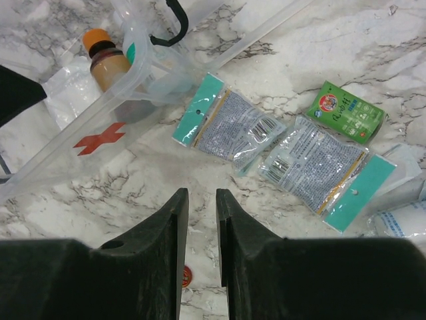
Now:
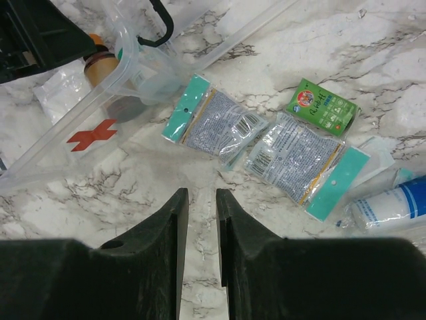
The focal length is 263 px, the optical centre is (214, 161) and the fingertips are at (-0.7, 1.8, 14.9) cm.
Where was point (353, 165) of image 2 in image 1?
[376, 175]
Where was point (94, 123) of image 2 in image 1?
[102, 127]
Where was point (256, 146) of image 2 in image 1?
[272, 152]
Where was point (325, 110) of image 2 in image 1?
[349, 116]
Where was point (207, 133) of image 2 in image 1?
[220, 136]
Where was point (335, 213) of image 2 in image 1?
[357, 225]
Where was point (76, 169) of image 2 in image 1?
[82, 170]
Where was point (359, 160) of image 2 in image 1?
[383, 169]
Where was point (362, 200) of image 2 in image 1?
[387, 213]
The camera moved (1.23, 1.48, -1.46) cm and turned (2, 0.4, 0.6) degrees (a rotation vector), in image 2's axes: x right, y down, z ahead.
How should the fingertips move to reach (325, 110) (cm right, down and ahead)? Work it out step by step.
Same point in image 1: (349, 116)
Lens distortion: small
Corrected for the turn = (349, 116) rotated by (-2, -0.4, -0.6) degrees = (346, 124)
Parallax in x = 346 − 325 = 21 px
Pixels from centre = 346 − 214 = 132 px
Depth = (focal length × move right − pixels from centre × move ahead) / parallax = (263 × 1.23 − 132 × (-1.46)) / 21 = (323.49 − (-192.72)) / 21 = 516.21 / 21 = 24.6 cm
Right of the camera = (x − centre x) × depth / focal length = (325 − 214) × 24.6 / 263 = 10.4 cm
Down from the camera = (y − centre y) × depth / focal length = (110 − 161) × 24.6 / 263 = -4.8 cm
From the fingertips = (right, down, depth) − fingertips = (10.4, -4.8, 24.6) − (-0.7, 1.8, 14.9) = (11.1, -6.6, 9.7) cm
Is that point where the fingertips would close? no
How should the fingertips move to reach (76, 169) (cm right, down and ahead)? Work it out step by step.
Same point in image 1: (82, 170)
Lens distortion: small
Corrected for the turn = (82, 170) rotated by (-2, -0.4, -0.6) degrees = (80, 181)
Parallax in y = 181 − 169 = 12 px
Pixels from centre = 181 − 161 = 20 px
Depth = (focal length × move down − pixels from centre × move ahead) / parallax = (263 × 1.48 − 20 × (-1.46)) / 12 = (389.24 − (-29.2)) / 12 = 418.44 / 12 = 34.9 cm
Right of the camera ≈ -18.5 cm
Down from the camera ≈ 1.0 cm
From the fingertips = (right, down, depth) − fingertips = (-18.5, 1.0, 34.9) − (-0.7, 1.8, 14.9) = (-17.8, -0.8, 20.0) cm
Is that point where the fingertips would close? no
